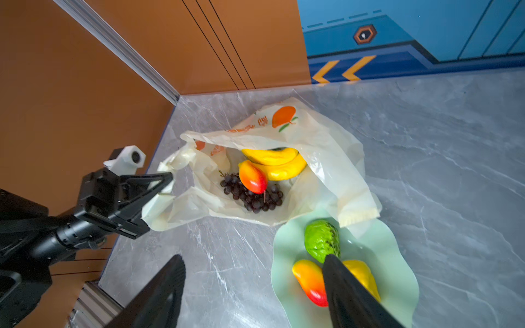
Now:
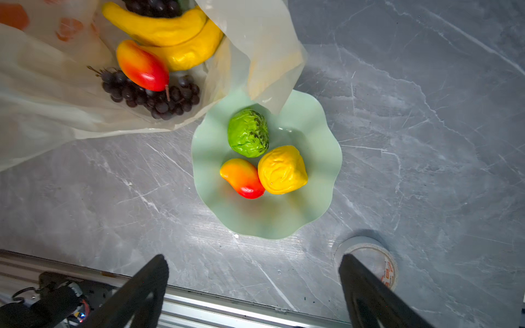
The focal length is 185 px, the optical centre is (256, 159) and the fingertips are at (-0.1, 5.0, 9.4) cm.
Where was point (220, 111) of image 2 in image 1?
[302, 218]
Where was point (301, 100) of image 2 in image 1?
[373, 224]
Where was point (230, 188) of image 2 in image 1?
[299, 287]
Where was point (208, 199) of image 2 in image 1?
[280, 294]
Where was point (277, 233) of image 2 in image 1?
out of view
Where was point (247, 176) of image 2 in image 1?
[318, 281]
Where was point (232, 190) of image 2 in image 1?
[301, 291]
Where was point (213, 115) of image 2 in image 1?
[296, 220]
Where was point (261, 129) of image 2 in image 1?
[335, 240]
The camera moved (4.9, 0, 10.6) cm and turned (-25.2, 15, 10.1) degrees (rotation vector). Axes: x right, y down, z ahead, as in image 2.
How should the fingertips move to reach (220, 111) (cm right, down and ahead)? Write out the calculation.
Match in image 1: (302, 218)
Lens distortion: small
With the camera's turn undone = (302, 218) rotated by (25.2, -15, -10.1) degrees = (253, 130)
Parallax in x = 253 − 220 = 33 px
Pixels from centre = 253 − 256 = -3 px
Depth = (focal length × move right − pixels from centre × move ahead) ÷ parallax = (185 × 4.9 − (-3) × 10.6) ÷ 33 = (906.5 − (-31.8)) ÷ 33 = 938.3 ÷ 33 = 28.4 cm
Right of the camera ≈ -5.6 cm
Down from the camera ≈ -6.9 cm
From the fingertips = (right, down, depth) − fingertips = (-5.6, -6.9, 28.4) − (-0.1, 5.0, 9.4) = (-5.5, -11.9, 19.0) cm
Between the fingers? no
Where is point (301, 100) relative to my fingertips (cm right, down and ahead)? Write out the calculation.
Match in image 1: (373, 224)
Lens distortion: small, but non-square pixels can throw off triangulation
Depth ≈ 27.0 cm
Right of the camera ≈ 6.6 cm
Down from the camera ≈ -8.0 cm
From the fingertips = (right, down, depth) − fingertips = (6.6, -8.0, 27.0) − (-0.1, 5.0, 9.4) = (6.7, -13.0, 17.6) cm
Between the fingers? no
